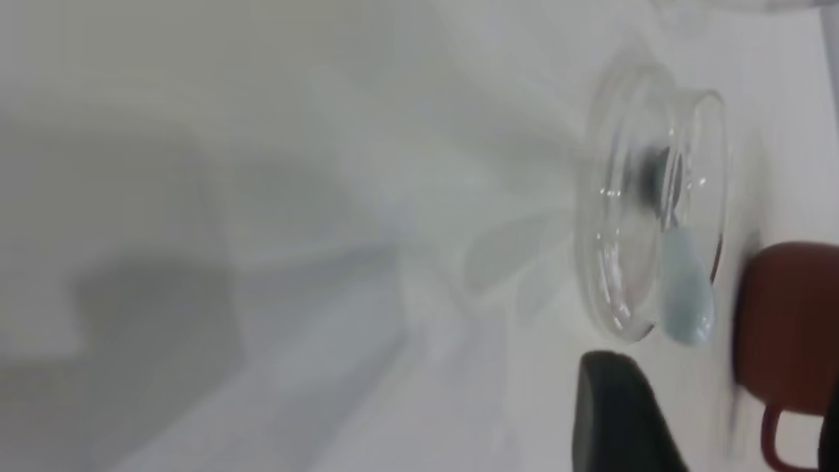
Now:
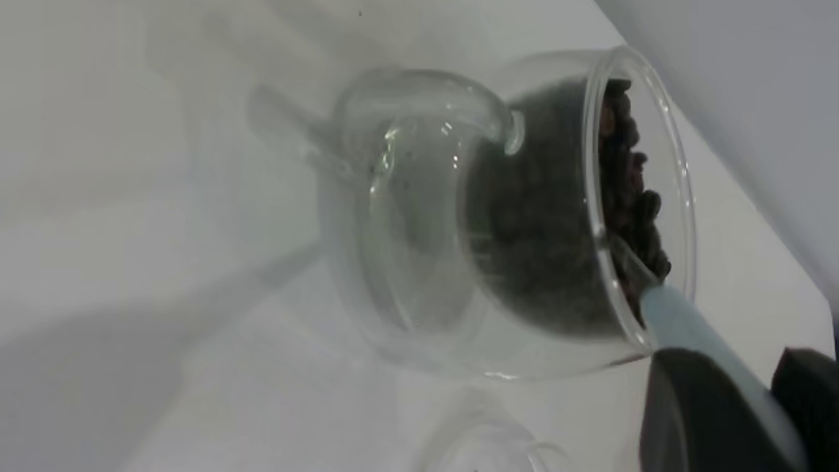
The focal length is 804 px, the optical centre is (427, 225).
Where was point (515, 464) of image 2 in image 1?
[675, 134]
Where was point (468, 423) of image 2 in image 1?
[657, 64]
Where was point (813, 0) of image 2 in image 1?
out of view
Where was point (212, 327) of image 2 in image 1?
out of view
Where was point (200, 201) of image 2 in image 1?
out of view
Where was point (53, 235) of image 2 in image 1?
out of view
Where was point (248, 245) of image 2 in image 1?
out of view
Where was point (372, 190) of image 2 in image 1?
out of view
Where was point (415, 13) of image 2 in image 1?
out of view
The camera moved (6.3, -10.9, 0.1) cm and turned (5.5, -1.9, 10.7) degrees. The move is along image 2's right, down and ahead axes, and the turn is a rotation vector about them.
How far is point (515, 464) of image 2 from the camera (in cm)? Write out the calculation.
Same point in image 1: (675, 134)
Lens distortion: small
With the camera's turn undone = (675, 134) rotated by (-5.5, 1.9, -10.7) degrees = (688, 164)
Parallax in y = 164 - 464 = -300 px
Pixels from centre = 164 - 225 = -61 px
Depth = (focal length * move down - pixels from centre * move ahead) / parallax = (804 * (-10.9) - (-61) * 0.1) / (-300) = (-8763.6 - (-6.1)) / (-300) = -8757.5 / (-300) = 29.2 cm
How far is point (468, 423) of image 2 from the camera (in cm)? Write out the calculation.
Same point in image 1: (657, 64)
Lens distortion: small
With the camera's turn undone = (657, 64) rotated by (-5.5, 1.9, -10.7) degrees = (655, 100)
Parallax in y = 100 - 423 = -323 px
Pixels from centre = 100 - 225 = -125 px
Depth = (focal length * move down - pixels from centre * move ahead) / parallax = (804 * (-10.9) - (-125) * 0.1) / (-323) = (-8763.6 - (-12.5)) / (-323) = -8751.1 / (-323) = 27.1 cm
